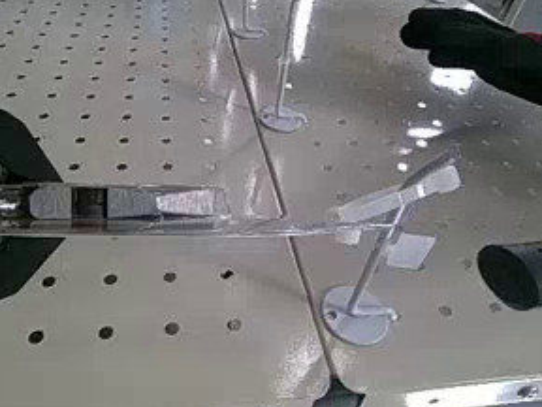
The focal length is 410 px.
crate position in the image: no crate in this image
